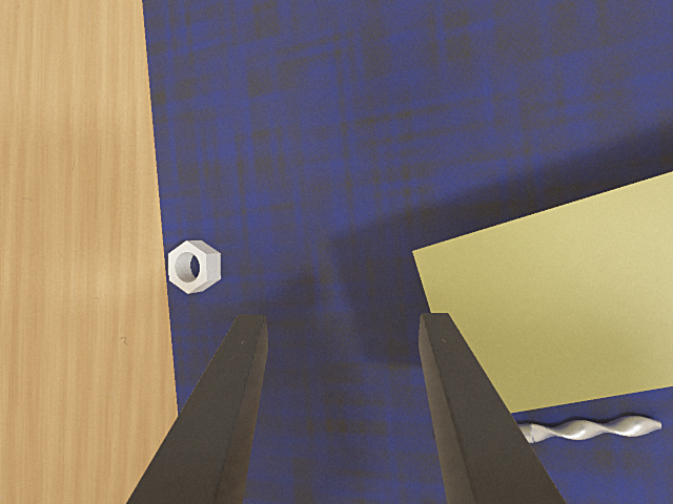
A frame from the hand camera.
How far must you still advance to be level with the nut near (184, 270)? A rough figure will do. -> Something like 8 centimetres.
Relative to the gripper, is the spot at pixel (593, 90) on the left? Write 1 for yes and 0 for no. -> 0
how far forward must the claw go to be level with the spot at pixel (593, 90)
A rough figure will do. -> Approx. 6 centimetres.
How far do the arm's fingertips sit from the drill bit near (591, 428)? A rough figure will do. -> It's 8 centimetres.
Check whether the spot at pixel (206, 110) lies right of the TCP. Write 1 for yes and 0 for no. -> 0
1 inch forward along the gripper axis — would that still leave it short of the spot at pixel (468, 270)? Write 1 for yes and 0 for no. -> 0
